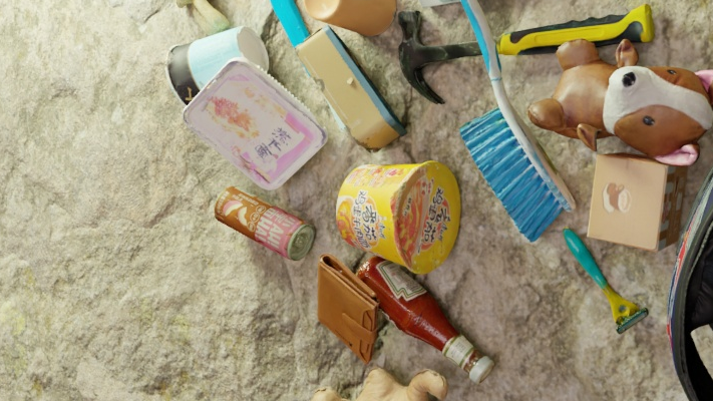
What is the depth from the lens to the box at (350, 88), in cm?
120.6
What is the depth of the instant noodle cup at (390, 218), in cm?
115.4
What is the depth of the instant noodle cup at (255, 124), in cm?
127.3
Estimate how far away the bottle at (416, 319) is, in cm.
116.7
